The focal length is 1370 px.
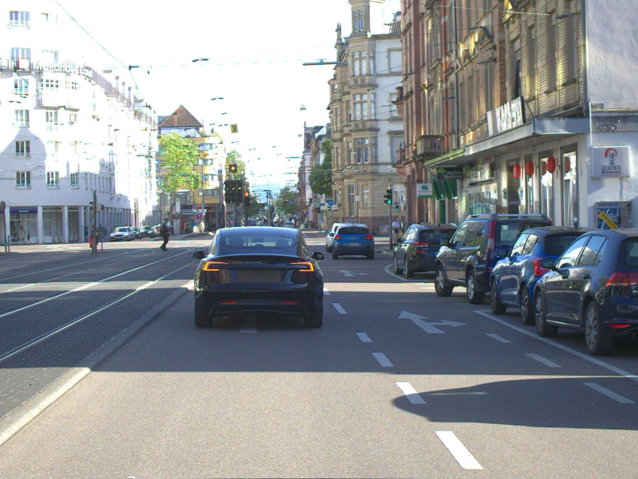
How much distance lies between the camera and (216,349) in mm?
16506

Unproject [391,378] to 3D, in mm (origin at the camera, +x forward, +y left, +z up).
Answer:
(13794, -732, -1393)

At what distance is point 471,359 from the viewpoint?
620 inches

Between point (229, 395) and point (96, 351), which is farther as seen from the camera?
point (96, 351)

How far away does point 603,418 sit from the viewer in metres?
11.3

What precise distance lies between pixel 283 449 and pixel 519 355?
708 centimetres

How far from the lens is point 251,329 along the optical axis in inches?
753

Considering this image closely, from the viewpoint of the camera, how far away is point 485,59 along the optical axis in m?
54.5

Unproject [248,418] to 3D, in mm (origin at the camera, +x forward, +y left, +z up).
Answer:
(11102, 576, -1448)

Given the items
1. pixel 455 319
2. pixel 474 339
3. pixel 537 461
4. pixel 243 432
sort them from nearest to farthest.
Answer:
pixel 537 461
pixel 243 432
pixel 474 339
pixel 455 319

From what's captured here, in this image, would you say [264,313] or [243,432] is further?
[264,313]

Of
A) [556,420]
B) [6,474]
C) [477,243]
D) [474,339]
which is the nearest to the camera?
[6,474]

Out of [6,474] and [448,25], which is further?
[448,25]

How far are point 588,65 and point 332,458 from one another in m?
29.3

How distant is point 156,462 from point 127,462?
20cm

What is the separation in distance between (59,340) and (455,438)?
26.6ft

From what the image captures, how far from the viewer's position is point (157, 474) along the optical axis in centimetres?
873

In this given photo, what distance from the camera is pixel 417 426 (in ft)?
35.9

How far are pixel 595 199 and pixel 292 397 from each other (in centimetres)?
2411

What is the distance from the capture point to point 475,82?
58.1 m

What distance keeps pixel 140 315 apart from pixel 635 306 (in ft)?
27.3

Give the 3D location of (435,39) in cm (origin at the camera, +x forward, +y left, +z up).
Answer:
(7252, -615, 1052)

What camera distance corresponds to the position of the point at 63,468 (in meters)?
8.93
